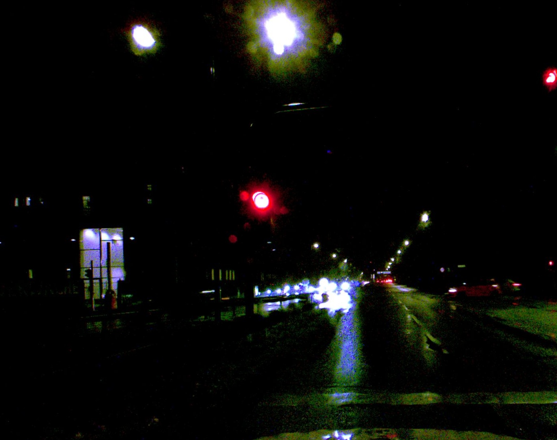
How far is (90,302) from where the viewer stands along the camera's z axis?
30615mm

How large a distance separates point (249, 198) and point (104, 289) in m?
33.6

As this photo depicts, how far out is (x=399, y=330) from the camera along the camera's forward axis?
37.3 ft

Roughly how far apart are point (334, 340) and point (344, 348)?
1233 millimetres

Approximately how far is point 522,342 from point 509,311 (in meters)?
8.52

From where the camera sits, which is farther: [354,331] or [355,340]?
[354,331]

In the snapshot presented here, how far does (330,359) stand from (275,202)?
376 centimetres

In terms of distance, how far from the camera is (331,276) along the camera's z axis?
1638 inches

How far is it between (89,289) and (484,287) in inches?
1268

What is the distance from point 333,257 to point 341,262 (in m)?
0.97

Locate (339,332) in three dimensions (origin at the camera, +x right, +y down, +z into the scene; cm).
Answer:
(179, 328, 1140)

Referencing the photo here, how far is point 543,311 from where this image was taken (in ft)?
47.7

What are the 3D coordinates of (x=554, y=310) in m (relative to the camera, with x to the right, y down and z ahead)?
(12.18, 3.77, 14.84)

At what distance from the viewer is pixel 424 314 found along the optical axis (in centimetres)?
1604

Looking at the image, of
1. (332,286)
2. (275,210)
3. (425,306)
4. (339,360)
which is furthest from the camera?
(332,286)

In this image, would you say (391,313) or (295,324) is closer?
(295,324)

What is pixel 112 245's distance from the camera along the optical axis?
32602 mm

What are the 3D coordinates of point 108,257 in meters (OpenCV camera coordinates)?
(-11.80, 2.90, 32.37)

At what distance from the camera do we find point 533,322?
11417 millimetres

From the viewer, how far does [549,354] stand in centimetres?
650

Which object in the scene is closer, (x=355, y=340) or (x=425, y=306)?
(x=355, y=340)

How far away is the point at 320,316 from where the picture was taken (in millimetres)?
14458

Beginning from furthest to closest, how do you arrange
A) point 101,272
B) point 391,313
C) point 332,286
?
point 332,286
point 101,272
point 391,313
